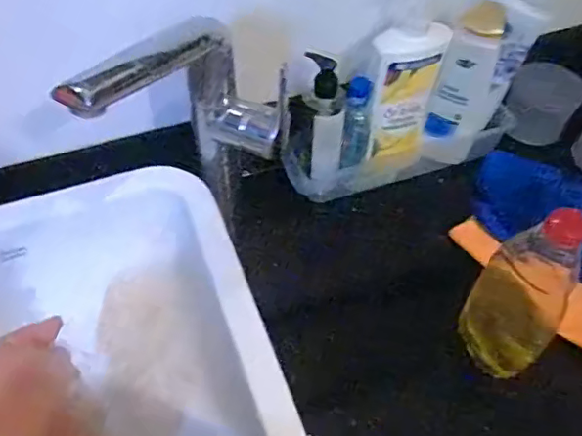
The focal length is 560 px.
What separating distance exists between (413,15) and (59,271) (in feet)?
1.560

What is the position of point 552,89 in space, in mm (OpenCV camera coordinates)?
(340, -168, 756)

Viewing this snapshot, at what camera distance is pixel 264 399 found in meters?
0.433

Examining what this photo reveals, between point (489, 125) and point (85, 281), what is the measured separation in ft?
1.777

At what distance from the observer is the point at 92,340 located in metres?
0.569

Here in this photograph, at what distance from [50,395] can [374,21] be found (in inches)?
20.21

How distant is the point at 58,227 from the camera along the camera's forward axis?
55.2 cm

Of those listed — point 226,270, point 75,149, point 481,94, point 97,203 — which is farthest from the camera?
point 481,94

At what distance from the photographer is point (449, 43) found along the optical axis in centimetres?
63.8

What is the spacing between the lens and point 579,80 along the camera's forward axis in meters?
0.740

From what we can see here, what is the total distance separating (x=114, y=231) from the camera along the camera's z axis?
56.7 cm

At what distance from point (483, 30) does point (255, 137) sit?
295 mm

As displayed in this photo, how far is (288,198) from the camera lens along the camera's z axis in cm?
72.2

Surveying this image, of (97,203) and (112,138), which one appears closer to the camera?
(97,203)

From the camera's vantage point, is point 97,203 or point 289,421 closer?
point 289,421

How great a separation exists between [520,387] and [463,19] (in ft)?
1.364

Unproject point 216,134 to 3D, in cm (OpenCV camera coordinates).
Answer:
(-6.9, -7.8, 52.3)

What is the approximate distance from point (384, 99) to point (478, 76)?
113 mm

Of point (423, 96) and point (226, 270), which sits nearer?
point (226, 270)

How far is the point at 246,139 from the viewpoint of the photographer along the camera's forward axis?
51.3 centimetres

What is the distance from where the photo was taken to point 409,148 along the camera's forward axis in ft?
2.392

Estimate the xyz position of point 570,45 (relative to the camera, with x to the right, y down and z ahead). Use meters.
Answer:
(0.354, -0.219, 0.736)

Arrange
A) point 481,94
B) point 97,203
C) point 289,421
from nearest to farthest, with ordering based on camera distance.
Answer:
point 289,421 → point 97,203 → point 481,94
